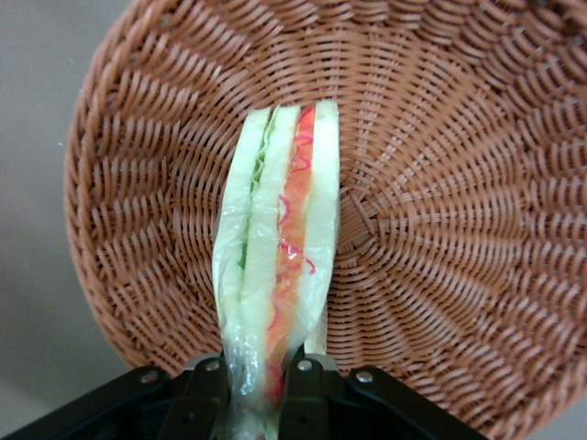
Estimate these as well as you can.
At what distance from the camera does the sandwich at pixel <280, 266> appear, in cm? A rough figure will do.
approx. 13 centimeters
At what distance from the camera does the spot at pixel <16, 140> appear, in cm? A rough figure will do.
approx. 24 centimeters
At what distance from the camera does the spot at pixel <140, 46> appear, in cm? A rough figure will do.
approx. 17 centimeters
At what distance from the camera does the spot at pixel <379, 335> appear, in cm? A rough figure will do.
approx. 23 centimeters
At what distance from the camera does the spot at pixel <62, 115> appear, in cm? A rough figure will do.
approx. 23 centimeters
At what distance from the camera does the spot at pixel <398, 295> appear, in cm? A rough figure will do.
approx. 22 centimeters
